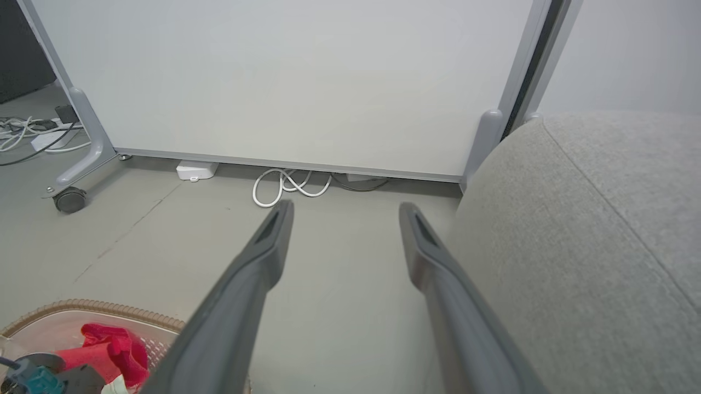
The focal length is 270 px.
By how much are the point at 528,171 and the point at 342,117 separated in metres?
0.41

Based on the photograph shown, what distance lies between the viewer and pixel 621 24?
1.312ft

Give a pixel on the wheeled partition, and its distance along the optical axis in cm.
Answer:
(274, 82), 54.5 cm

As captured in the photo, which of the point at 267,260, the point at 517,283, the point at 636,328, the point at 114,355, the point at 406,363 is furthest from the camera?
the point at 406,363

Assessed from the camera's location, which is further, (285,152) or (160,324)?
(285,152)

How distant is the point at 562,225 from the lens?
0.17 metres

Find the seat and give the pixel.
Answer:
(575, 246)

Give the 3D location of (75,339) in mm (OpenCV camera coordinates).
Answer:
(-325, 171, 301)

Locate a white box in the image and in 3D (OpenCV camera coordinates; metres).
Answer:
(196,171), at (-0.411, -0.068, 0.725)

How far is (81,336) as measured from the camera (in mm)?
302

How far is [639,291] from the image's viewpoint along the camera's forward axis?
0.12m

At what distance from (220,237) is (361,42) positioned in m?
0.48

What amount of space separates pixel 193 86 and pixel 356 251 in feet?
1.64

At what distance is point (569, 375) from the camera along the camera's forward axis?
0.13m

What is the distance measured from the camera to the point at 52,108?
1188 mm

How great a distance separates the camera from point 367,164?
63.7cm

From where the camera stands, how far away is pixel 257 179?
2.410ft

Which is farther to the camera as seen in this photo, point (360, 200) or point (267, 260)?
point (360, 200)

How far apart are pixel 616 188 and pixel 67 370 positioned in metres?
0.48

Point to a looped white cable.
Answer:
(290, 186)

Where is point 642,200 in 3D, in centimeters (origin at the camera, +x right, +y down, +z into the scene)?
(17.2, 0.2, 14.6)
